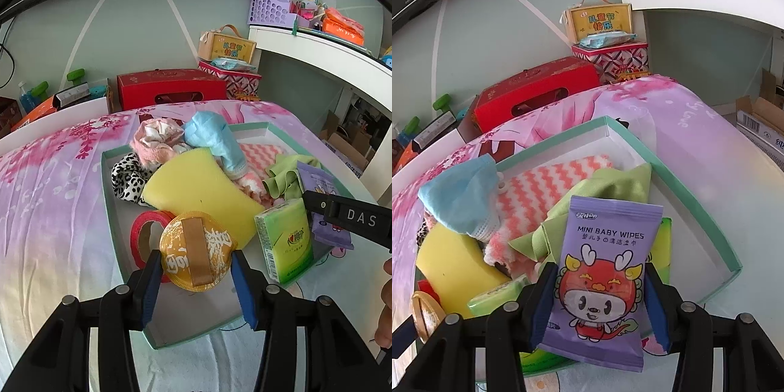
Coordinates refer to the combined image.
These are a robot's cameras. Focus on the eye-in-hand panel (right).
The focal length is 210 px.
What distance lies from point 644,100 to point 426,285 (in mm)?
401

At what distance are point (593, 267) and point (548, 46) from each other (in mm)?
773

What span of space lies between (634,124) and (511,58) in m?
0.599

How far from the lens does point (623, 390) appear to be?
94 millimetres

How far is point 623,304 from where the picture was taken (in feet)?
0.317

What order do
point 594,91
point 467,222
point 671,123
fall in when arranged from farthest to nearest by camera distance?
point 594,91 → point 671,123 → point 467,222

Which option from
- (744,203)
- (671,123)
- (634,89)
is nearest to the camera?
(744,203)

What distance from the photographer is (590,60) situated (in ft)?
1.662

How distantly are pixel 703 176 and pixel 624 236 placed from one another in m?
0.137

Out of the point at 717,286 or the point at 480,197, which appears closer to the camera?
the point at 717,286

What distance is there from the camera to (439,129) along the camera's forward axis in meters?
0.464

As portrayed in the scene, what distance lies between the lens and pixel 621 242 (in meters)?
0.116

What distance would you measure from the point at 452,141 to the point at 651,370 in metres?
0.559

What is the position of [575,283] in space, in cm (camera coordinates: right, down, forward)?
(-0.7, 4.8, 10.7)

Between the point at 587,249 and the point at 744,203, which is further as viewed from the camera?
the point at 744,203

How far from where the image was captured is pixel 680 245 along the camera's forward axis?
0.507 ft

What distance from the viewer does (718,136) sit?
0.236 meters

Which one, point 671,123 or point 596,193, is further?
point 671,123

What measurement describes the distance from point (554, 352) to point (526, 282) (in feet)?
0.150

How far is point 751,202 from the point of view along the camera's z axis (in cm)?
16.4

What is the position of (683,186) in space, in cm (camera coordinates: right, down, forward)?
(7.9, -0.9, 15.9)

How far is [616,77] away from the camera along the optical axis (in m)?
0.557

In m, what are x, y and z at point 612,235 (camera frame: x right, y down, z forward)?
(0.015, 0.023, 0.119)
